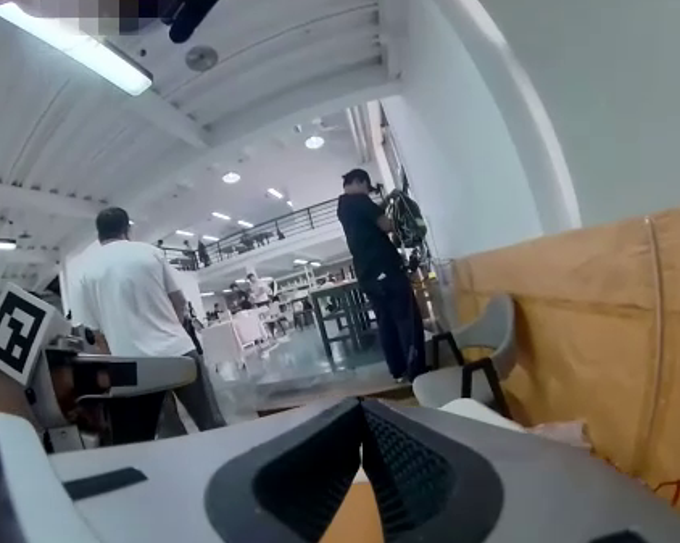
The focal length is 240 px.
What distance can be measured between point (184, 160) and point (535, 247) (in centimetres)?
309.2

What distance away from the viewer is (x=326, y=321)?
9.356 feet

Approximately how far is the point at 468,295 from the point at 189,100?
9.383 feet

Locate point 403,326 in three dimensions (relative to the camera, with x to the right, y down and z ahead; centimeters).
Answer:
(46.2, 40.0, 169.8)

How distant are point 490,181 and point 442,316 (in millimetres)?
1407

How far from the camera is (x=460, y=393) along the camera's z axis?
2.963ft

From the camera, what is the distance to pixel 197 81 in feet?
5.275

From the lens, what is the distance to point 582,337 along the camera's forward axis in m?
0.534

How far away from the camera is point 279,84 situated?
76.89 inches

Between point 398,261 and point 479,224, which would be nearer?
point 479,224

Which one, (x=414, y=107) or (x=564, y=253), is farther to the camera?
(x=414, y=107)

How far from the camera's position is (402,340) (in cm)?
172.6

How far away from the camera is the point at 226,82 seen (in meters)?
1.742

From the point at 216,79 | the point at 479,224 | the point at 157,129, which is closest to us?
the point at 479,224

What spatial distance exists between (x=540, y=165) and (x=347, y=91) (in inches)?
75.73

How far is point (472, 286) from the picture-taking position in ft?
4.856

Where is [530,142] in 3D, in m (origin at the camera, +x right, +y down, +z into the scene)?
(0.719, -0.509, 0.713)

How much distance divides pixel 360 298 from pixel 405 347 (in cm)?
112.4

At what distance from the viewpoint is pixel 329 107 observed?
2083mm

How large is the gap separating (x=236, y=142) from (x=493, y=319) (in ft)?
8.677

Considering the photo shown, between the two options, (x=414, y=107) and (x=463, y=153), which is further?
(x=414, y=107)

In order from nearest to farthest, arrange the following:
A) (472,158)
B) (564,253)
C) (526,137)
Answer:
1. (564,253)
2. (526,137)
3. (472,158)

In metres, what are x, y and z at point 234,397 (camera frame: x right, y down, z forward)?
(-1.160, 1.338, 2.344)
